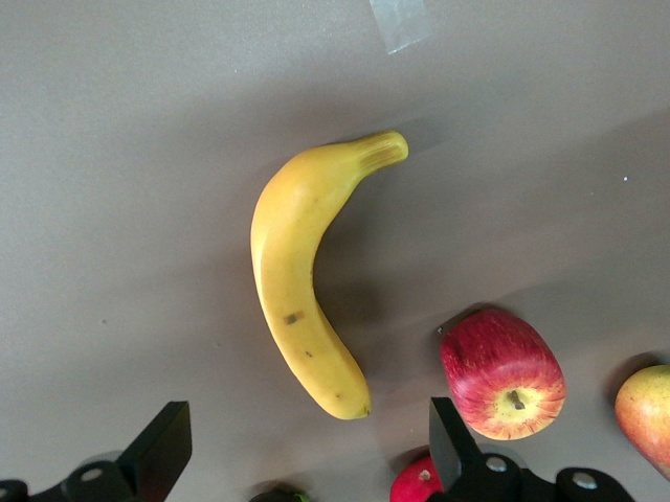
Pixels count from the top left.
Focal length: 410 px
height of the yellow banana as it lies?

3.9 cm

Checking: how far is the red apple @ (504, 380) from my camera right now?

22.2 cm

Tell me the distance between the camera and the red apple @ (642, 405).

27.7 cm

